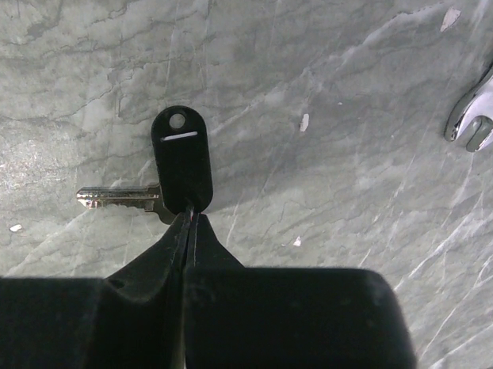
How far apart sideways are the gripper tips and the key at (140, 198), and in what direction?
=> left by 22 mm
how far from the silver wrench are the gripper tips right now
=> 151 mm
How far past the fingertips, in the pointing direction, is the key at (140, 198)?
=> 5 mm
